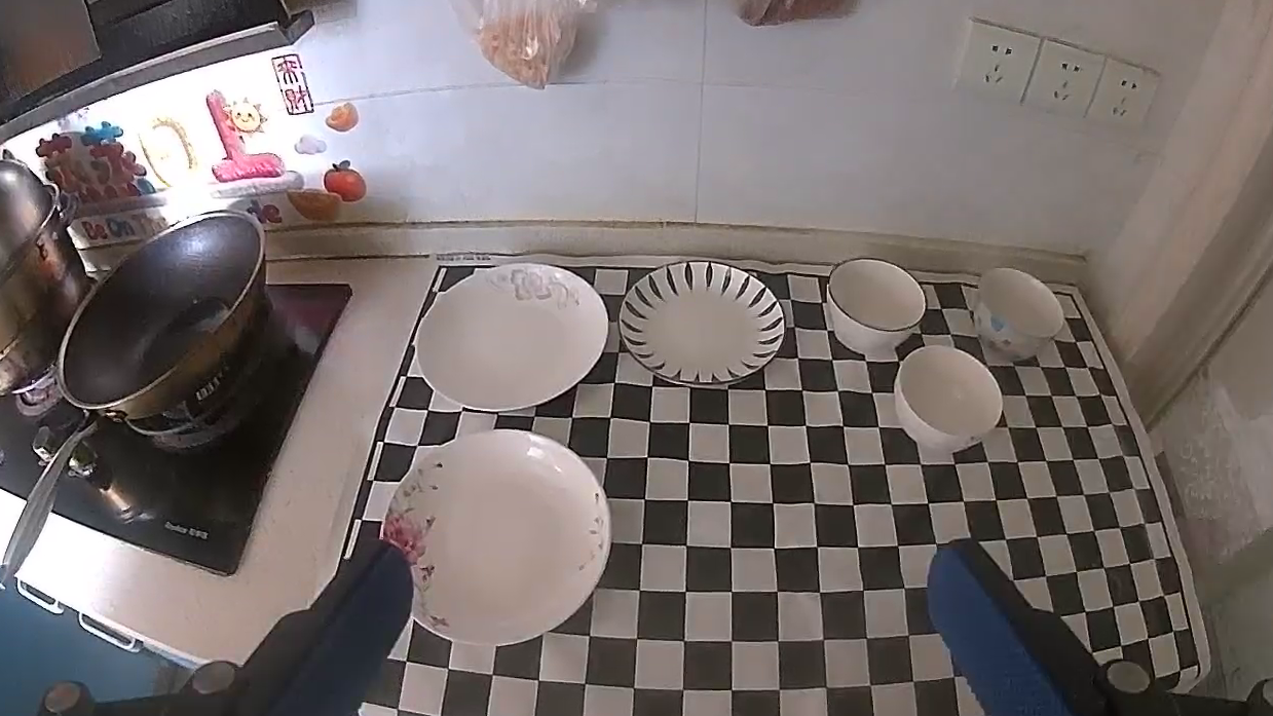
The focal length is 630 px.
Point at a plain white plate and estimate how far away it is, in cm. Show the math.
Pixel: (512, 337)
Edge pixels: (416, 355), (608, 318)
Span in pixels = sqrt((608 - 416)^2 + (355 - 318)^2) = 196 px
True span ≈ 18.9 cm
Depth = focal length * true span / span in pixels = 630 * 18.9 / 196 = 60.8 cm
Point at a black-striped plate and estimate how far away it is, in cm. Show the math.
Pixel: (702, 322)
Edge pixels: (620, 323), (784, 323)
Span in pixels = 784 - 620 = 164 px
True span ≈ 16.3 cm
Depth = focal length * true span / span in pixels = 630 * 16.3 / 164 = 62.6 cm
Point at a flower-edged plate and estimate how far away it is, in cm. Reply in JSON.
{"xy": [499, 535], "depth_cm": 46.6}
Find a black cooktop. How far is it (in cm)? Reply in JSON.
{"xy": [150, 484], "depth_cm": 47.1}
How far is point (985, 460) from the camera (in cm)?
52.3
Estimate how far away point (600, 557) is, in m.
0.438
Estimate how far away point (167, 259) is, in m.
0.572
